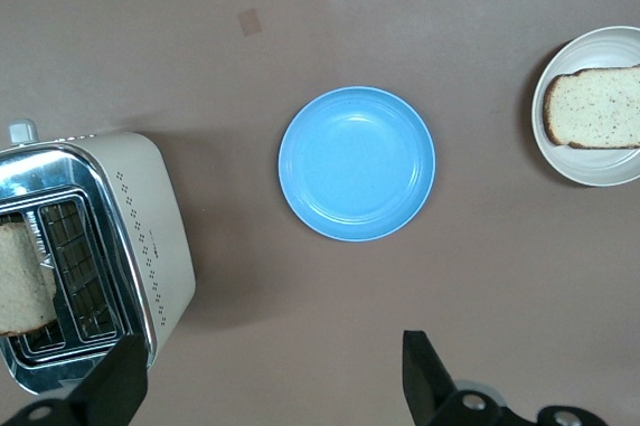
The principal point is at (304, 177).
(1) Give me the position of the toaster, taking the gripper's closed fingertip point as the reference, in inches along the camera axes (x right, y up, z backward).
Solution: (-7.2, 1.6, -9.2)
